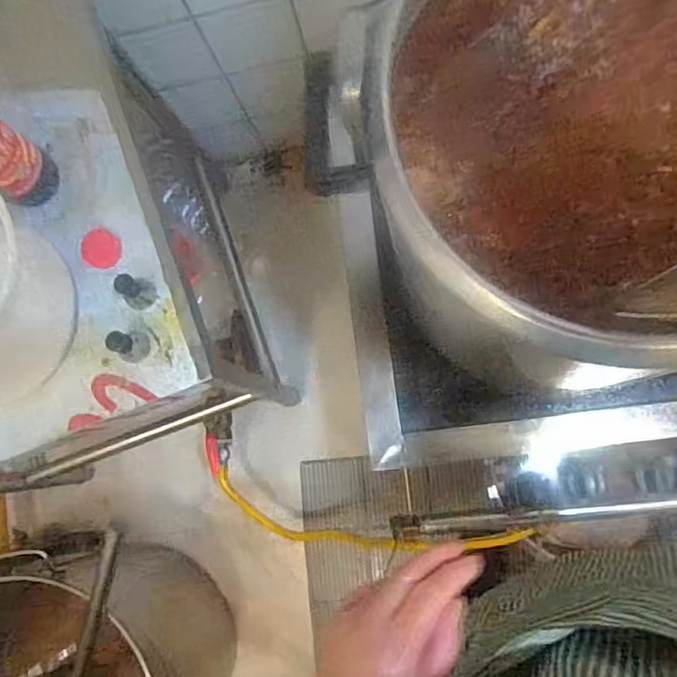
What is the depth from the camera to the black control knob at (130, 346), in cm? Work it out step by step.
Edges: (105, 344), (150, 349)
Real span across the line of sight ≈ 4.7 cm
Apparent span = √((150 - 105)² + (349 - 344)²) = 45 px
Focal length ≈ 620 px
Depth = focal length × real span / apparent span = 620 × 4.7 / 45 = 64.8 cm
